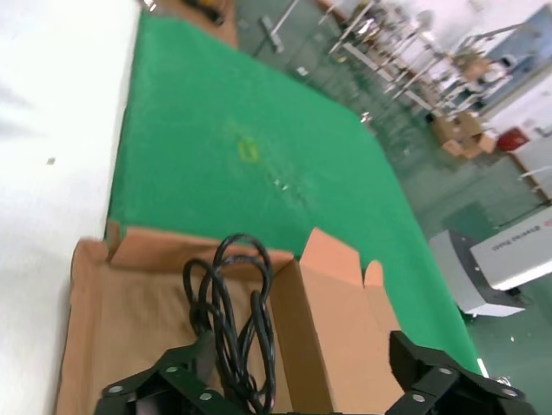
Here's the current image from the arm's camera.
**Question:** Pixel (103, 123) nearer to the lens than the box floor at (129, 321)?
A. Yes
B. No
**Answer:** B. No

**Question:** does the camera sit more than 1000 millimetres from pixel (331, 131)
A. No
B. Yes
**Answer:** A. No

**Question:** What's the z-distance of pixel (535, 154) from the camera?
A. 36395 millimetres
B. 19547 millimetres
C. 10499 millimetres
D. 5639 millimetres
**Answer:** D. 5639 millimetres

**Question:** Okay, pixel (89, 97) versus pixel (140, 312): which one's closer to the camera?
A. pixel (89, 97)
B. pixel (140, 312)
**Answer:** B. pixel (140, 312)

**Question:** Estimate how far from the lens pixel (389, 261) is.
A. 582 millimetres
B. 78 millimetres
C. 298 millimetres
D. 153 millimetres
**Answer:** A. 582 millimetres

